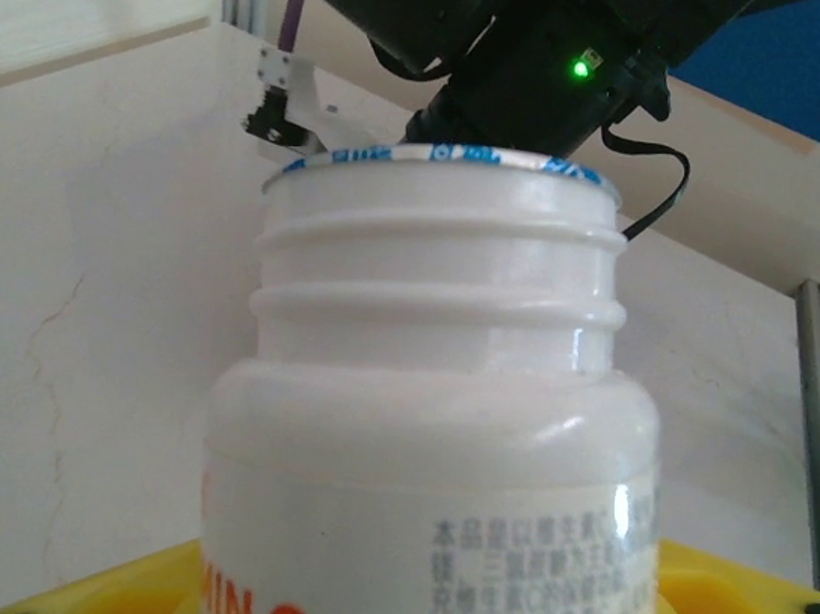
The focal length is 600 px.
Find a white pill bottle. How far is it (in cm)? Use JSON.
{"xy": [431, 471], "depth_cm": 4.9}
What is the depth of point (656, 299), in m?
0.527
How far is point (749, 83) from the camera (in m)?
0.558
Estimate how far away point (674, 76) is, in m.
0.581
